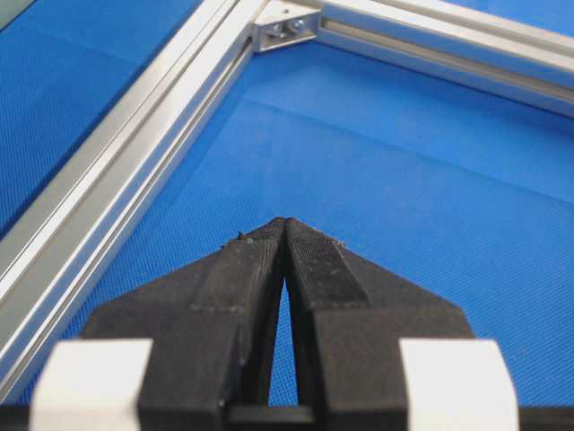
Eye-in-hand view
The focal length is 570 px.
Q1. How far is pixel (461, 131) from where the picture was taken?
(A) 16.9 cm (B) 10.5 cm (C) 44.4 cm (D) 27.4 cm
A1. (D)

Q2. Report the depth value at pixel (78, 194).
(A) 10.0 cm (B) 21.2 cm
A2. (B)

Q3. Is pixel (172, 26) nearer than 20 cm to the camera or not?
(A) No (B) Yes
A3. (A)

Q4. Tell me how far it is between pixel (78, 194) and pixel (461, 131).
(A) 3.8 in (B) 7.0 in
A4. (B)

